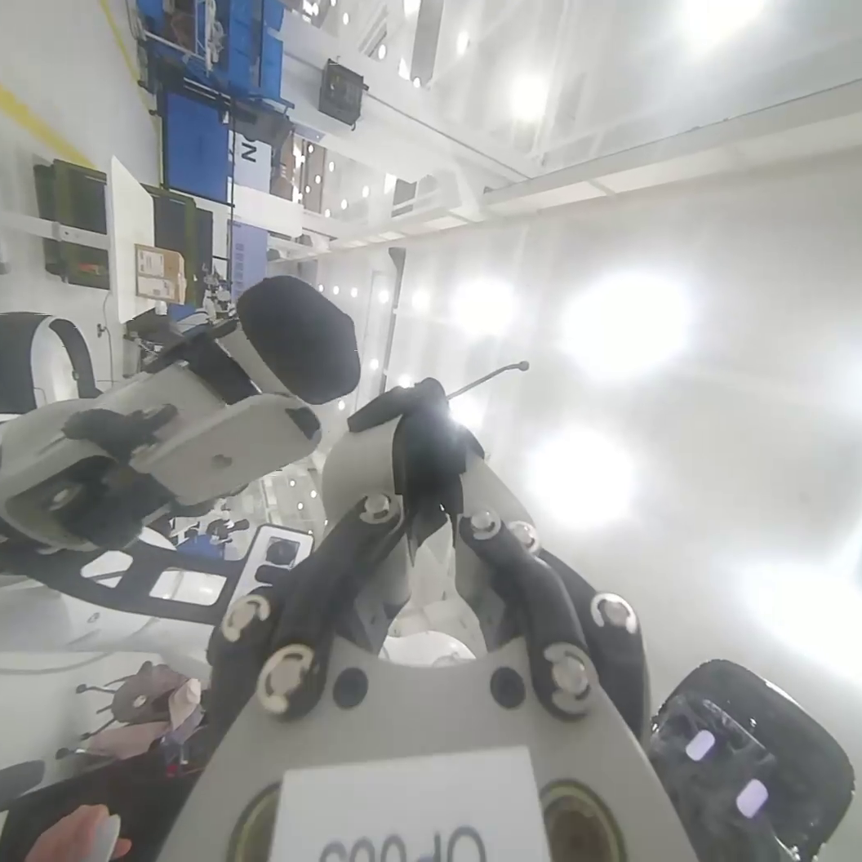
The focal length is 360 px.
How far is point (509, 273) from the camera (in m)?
5.605
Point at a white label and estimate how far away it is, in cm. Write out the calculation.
Pixel: (471, 806)
Endpoints: (279, 804), (539, 804)
Apparent size = 539 - 279 = 260 px
True size ~ 3.6 cm
Distance = focal length * true size / apparent size = 360 * 3.6 / 260 = 5.0 cm
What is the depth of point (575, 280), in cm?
504.2
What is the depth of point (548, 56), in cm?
475.2
